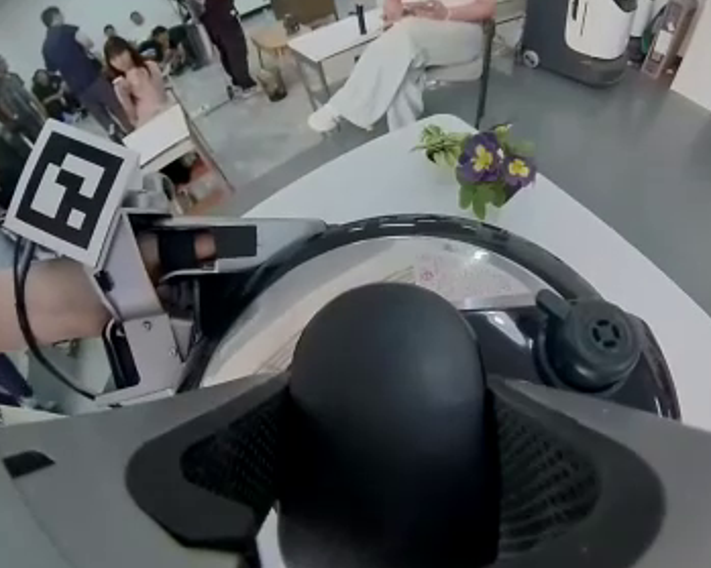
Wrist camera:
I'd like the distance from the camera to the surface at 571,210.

37.5 cm

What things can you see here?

I can see a round glass lid with a dark rim, purple and yellow flowers, white tables, a black-and-white square marker, part of an arm, a gripper and several people in the background.

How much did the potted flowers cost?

I can't tell the price of the flowers from a photo.

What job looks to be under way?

Apparently handling a glass pot lid.

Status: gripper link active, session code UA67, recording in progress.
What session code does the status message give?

UA67

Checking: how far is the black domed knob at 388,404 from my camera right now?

7.8 cm

